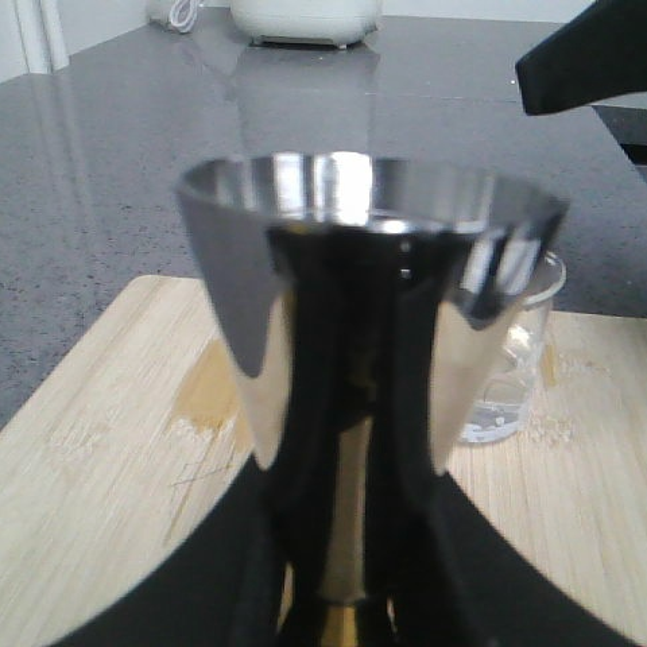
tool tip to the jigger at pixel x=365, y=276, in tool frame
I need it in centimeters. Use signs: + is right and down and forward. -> 0.2, -5.3, -4.2
